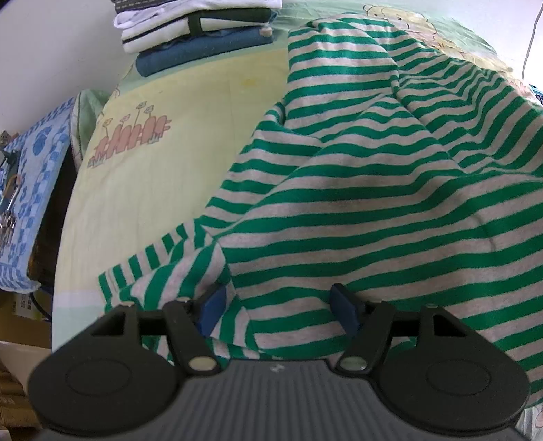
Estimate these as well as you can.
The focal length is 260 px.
I'm wondering how far pixel x=118, y=352 is from pixel x=306, y=201. Use meters.
0.146
Is it pixel x=195, y=123 or pixel x=358, y=225 that's farther from the camera?
pixel x=195, y=123
Work out how much farther pixel x=312, y=31 lies from the camera than pixel x=495, y=195 does. Use meters.
0.090
Which one's nearer, pixel x=118, y=352 or pixel x=343, y=35?
pixel x=118, y=352
What depth does the camera see pixel x=306, y=201 at, in meters?
0.176
what is distance between pixel x=358, y=225 and pixel x=343, y=35
Use meters.
0.210
how far pixel x=495, y=195 from pixel x=195, y=123
Use meters.
0.289
